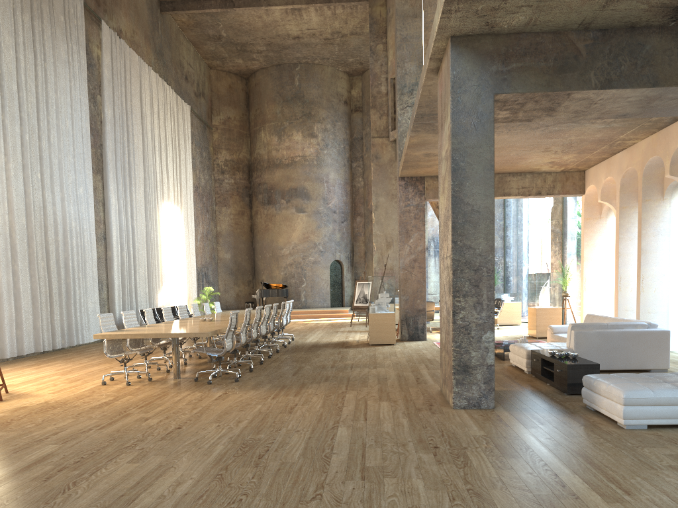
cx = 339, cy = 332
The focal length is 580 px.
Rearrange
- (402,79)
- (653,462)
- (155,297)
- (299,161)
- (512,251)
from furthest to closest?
1. (512,251)
2. (299,161)
3. (155,297)
4. (402,79)
5. (653,462)

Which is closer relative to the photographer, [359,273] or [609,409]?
[609,409]

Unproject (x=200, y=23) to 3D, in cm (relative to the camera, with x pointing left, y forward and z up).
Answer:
(534, 2238, 1190)

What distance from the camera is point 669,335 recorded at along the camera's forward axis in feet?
27.3

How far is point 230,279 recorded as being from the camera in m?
28.1

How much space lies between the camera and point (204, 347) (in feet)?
27.0

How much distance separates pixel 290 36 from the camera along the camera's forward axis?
23759 millimetres

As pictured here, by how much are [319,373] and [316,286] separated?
61.2ft

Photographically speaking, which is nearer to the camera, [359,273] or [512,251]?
[359,273]

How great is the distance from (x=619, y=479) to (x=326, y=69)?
26.7 metres

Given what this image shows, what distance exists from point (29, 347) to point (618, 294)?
477 inches

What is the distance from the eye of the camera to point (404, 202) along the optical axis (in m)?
13.6

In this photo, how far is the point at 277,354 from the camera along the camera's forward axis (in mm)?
11771

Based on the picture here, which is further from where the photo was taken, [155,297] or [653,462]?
[155,297]

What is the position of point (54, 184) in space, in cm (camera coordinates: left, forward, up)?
(643, 1316, 334)

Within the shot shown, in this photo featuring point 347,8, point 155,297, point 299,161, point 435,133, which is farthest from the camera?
point 299,161

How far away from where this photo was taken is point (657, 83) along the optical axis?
19.2 feet

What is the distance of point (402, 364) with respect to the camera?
9780 mm

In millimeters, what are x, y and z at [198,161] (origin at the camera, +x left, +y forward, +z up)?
(6017, 24883, 7315)

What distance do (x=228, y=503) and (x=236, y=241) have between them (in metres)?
25.5

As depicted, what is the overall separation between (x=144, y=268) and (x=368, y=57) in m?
15.0

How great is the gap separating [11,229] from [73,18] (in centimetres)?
617

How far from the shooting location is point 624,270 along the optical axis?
1164cm
